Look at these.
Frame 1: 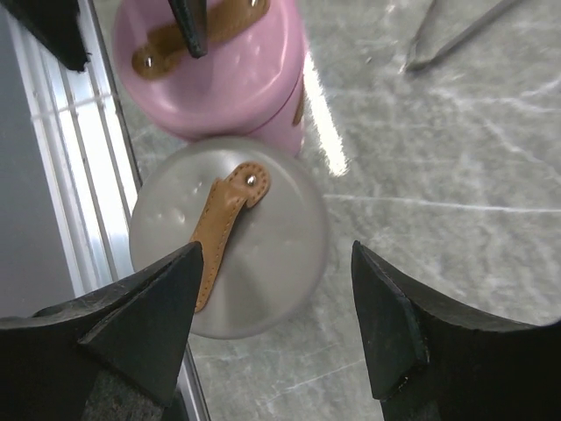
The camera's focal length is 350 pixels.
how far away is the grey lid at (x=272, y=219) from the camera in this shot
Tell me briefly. The grey lid at (x=272, y=219) sits 17 cm from the camera.
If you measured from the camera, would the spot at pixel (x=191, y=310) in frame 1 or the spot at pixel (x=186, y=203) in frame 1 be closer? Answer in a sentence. When the spot at pixel (x=191, y=310) in frame 1 and the spot at pixel (x=186, y=203) in frame 1 are compared by distance to the camera, the closer is the spot at pixel (x=191, y=310) in frame 1.
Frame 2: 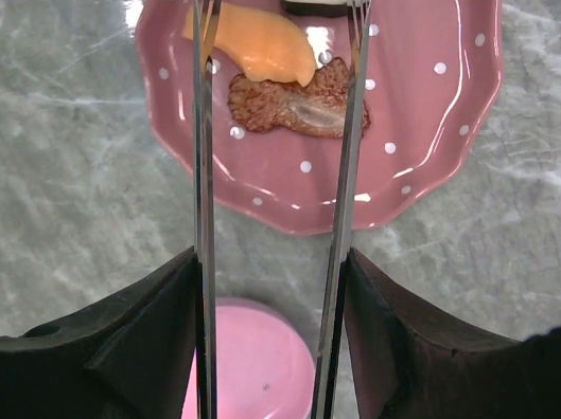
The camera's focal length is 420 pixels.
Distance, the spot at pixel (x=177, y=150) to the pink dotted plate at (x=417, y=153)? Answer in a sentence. Taking depth into account, the spot at pixel (x=177, y=150) and the pink dotted plate at (x=417, y=153) are 14 cm apart.
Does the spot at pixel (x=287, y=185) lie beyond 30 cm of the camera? no
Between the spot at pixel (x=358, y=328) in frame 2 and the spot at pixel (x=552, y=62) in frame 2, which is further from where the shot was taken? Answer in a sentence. Out of the spot at pixel (x=552, y=62) in frame 2 and the spot at pixel (x=358, y=328) in frame 2, the one further from the camera is the spot at pixel (x=552, y=62) in frame 2.
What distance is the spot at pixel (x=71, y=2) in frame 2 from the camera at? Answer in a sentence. The estimated depth of the spot at pixel (x=71, y=2) in frame 2 from the camera is 25 cm.
